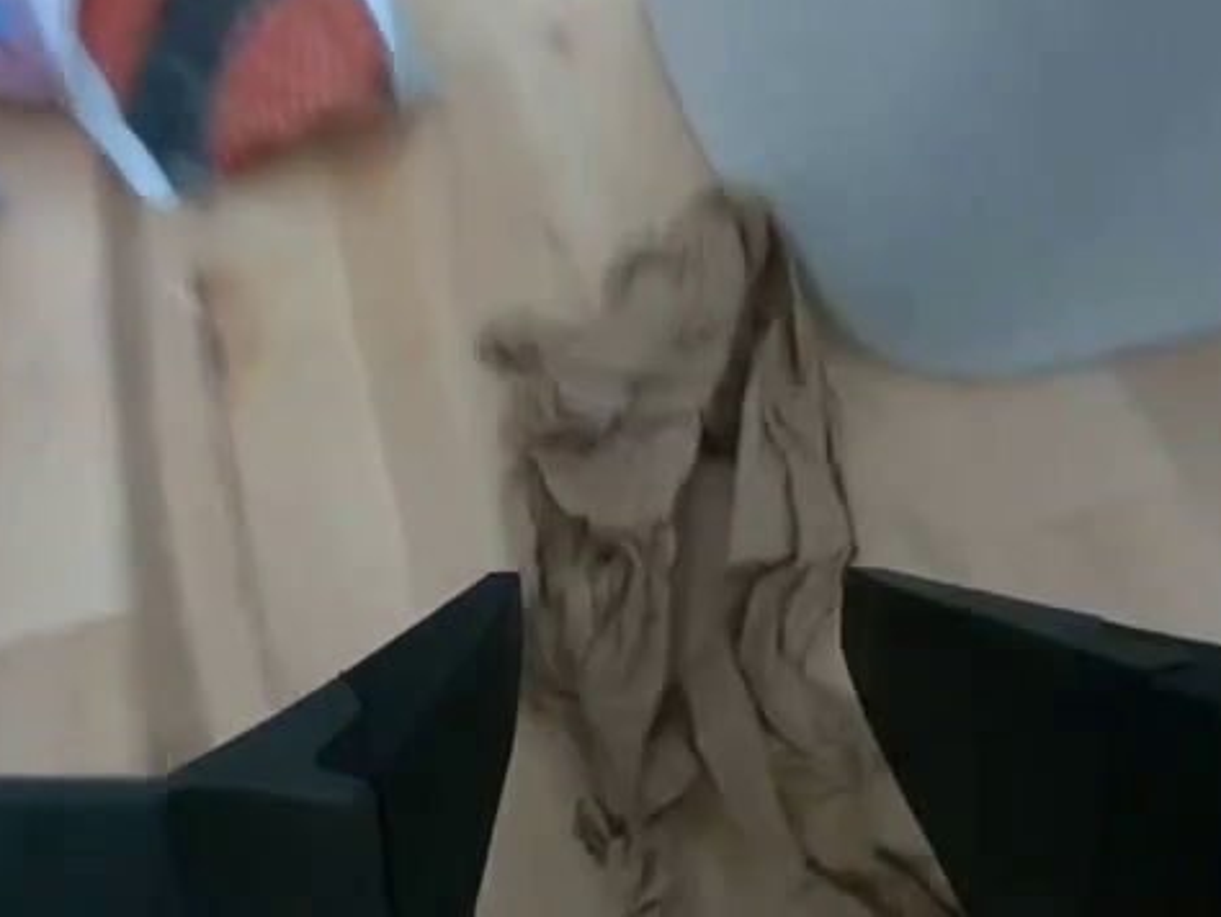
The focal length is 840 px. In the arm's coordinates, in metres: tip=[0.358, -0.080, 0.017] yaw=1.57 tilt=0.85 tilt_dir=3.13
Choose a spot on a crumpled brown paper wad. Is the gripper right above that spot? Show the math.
Crumpled brown paper wad: pixel (676, 557)
Going straight down, the gripper lands at: (674, 636)
Gap right in the picture: about 0.001 m
Gap up in the picture: about 0.012 m
Picture right, in the arm's axes = (cos(yaw), sin(yaw)) = (cos(1.57), sin(1.57)) = (0.001, 1.000)
Picture up, in the arm's axes = (-sin(yaw), cos(yaw)) = (-1.000, 0.001)
Move = gap right * picture right + gap up * picture up = 0.001 * (0.001, 1.000) + 0.012 * (-1.000, 0.001) = (-0.012, 0.001) m
Target = tip + move = (0.358, -0.080) + (-0.012, 0.001) = (0.346, -0.079) m
Distance to move = sqrt((-0.012)^2 + 0.001^2) = 0.012 m
Lined up (within 0.02 m)? 0.012 < 0.02, so yes
